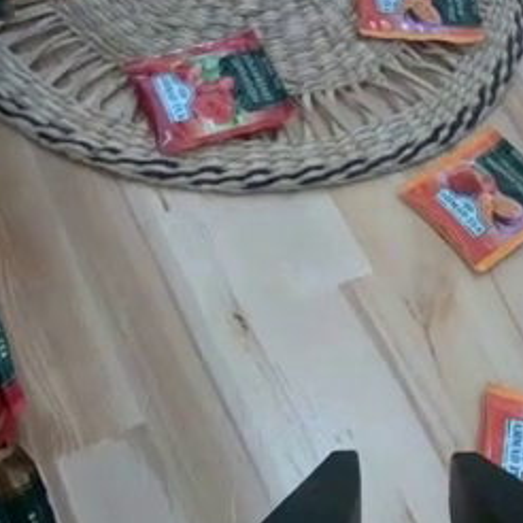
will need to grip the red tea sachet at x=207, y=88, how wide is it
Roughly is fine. Roughly 3 in.
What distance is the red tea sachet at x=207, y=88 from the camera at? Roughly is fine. Roughly 14 in.
